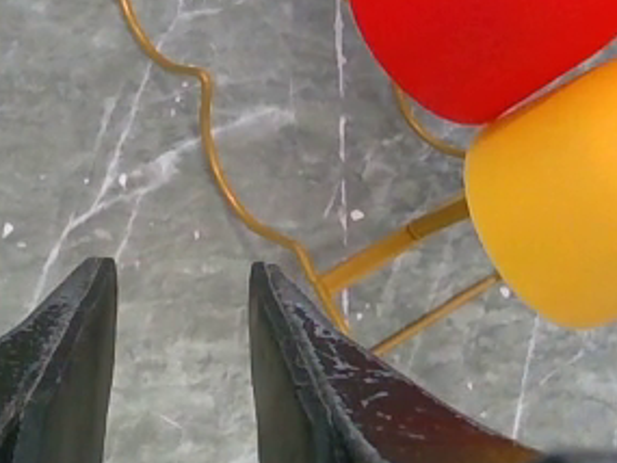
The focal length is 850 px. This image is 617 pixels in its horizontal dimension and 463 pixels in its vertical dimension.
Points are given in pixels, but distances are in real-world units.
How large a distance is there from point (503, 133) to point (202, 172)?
0.205 metres

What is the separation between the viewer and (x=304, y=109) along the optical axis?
508 mm

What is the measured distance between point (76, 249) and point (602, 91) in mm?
253

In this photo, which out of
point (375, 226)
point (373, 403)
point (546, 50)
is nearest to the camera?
point (373, 403)

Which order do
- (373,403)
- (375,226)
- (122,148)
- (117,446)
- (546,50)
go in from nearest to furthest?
(373,403), (546,50), (117,446), (122,148), (375,226)

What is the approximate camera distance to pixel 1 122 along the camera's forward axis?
0.407 meters

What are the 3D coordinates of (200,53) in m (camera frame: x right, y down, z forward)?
(-0.063, -0.103, 0.480)

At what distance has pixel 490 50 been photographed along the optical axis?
0.276 m

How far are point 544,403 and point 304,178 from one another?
0.200 m

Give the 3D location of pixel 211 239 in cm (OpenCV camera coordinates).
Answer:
(-5.3, 0.4, 45.1)

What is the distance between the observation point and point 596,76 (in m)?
0.276

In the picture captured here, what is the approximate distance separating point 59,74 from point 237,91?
10.5cm

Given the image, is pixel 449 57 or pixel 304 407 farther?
pixel 449 57

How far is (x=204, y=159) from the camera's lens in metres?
0.462

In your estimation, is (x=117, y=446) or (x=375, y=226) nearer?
(x=117, y=446)

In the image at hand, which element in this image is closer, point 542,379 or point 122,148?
point 122,148

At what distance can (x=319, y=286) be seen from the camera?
423mm

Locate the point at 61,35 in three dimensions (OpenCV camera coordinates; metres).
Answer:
(-0.132, -0.105, 0.437)

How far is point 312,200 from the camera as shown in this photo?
0.492 m

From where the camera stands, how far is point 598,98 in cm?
26.9

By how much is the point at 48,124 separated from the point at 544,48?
0.254 metres

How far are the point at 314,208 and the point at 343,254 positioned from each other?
0.100ft

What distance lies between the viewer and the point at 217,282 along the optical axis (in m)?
0.446
